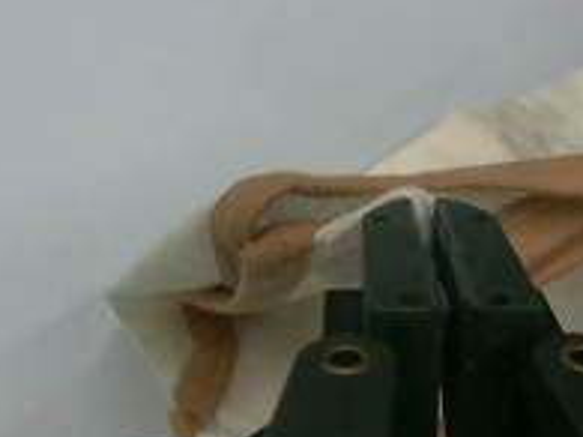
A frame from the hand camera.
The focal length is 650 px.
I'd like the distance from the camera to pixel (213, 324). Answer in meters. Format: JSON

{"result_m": 0.190}

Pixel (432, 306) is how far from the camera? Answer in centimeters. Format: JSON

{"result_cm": 7.6}

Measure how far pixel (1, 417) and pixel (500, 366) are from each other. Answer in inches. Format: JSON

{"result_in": 5.9}

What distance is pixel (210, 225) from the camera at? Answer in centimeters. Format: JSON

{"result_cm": 14.8}

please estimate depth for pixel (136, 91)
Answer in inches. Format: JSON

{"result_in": 10.0}

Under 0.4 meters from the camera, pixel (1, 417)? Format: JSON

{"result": true}

